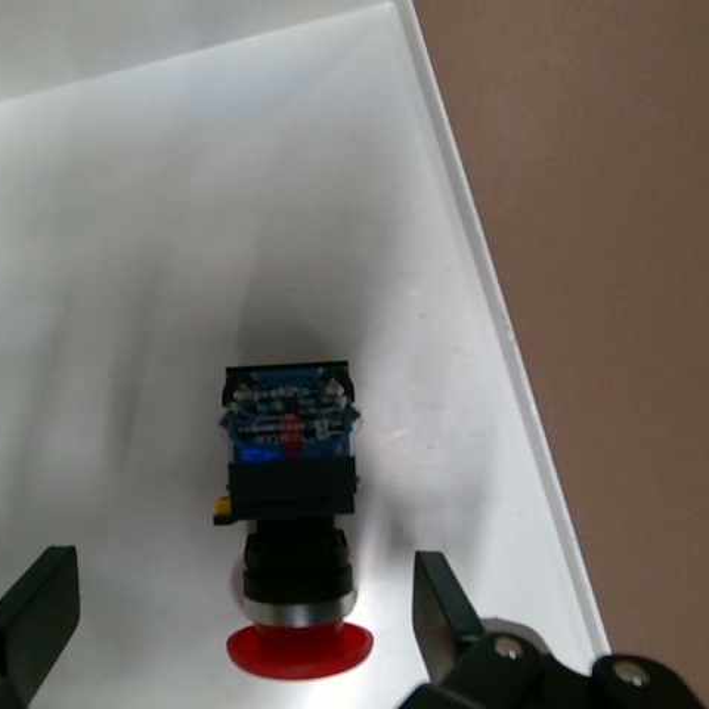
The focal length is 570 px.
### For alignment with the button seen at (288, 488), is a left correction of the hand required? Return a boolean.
false

